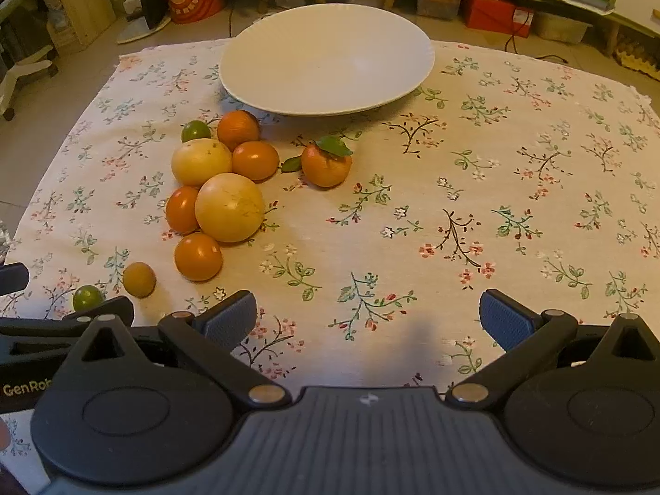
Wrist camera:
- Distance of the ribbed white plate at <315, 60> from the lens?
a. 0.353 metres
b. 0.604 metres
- a
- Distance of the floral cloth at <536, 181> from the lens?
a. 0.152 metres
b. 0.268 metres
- b
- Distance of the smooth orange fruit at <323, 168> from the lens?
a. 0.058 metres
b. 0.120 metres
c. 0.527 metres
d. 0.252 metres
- d
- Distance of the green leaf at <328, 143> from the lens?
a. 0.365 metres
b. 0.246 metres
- b
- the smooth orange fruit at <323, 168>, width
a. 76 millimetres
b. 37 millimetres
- b
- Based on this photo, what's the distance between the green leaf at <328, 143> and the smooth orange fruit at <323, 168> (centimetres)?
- 1.9 centimetres
